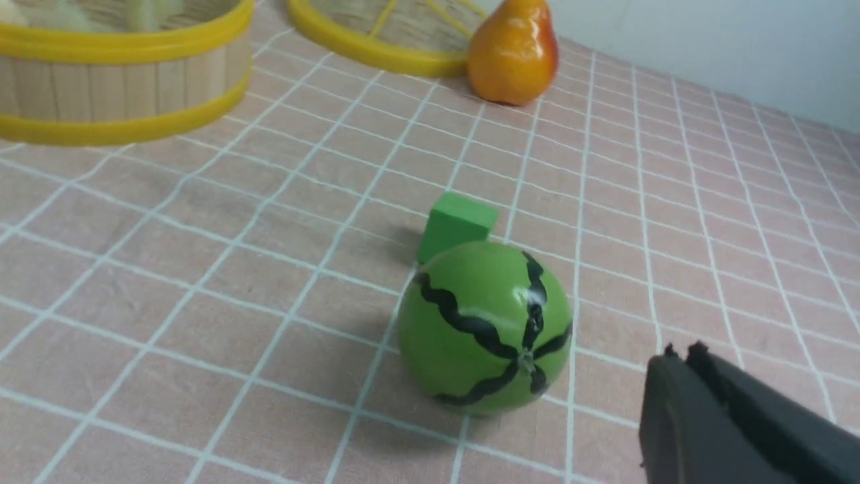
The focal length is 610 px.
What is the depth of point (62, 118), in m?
0.36
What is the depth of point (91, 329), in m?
0.28
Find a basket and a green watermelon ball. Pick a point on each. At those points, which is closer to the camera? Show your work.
Basket: pixel (111, 86), depth ~ 36.2 cm
Green watermelon ball: pixel (485, 321), depth ~ 23.8 cm
Comparison: 23.8 < 36.2
Closer to the camera: green watermelon ball
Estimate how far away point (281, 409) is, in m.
0.27
